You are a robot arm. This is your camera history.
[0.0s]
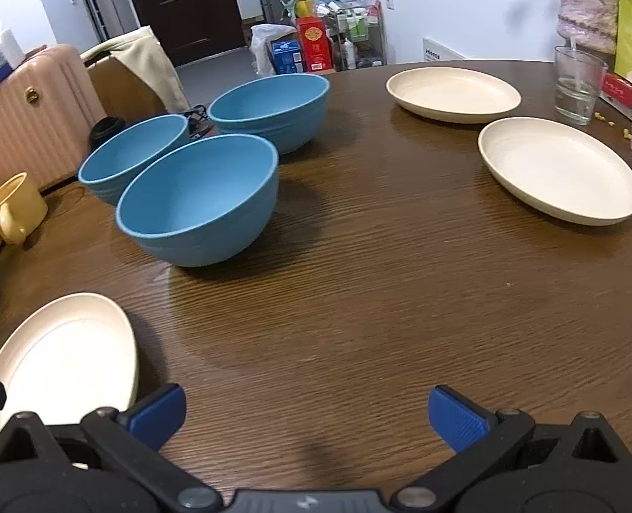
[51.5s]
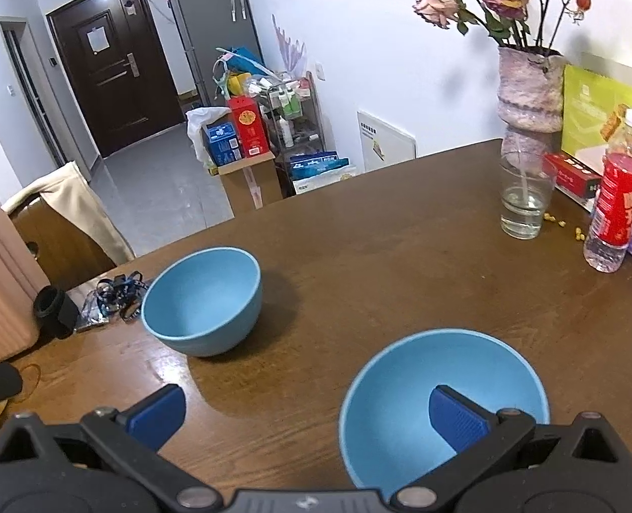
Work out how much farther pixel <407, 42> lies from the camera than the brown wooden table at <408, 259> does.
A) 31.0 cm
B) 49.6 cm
B
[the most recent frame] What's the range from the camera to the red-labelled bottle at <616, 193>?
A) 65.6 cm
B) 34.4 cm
B
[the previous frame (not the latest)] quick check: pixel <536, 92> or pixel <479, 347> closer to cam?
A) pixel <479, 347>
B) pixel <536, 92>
A
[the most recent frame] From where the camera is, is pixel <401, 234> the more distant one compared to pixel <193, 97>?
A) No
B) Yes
A
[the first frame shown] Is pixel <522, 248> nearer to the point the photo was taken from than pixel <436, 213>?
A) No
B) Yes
B
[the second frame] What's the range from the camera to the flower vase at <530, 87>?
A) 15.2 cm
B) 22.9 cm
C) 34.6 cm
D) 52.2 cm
D
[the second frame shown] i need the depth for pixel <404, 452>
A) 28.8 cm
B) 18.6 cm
A
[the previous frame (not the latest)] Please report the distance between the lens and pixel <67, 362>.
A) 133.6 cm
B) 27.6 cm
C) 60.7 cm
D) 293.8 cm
B
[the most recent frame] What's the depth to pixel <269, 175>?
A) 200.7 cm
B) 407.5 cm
A
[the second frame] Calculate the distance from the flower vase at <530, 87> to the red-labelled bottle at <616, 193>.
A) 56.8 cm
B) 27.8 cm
B
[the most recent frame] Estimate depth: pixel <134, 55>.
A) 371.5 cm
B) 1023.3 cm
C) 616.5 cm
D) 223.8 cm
A
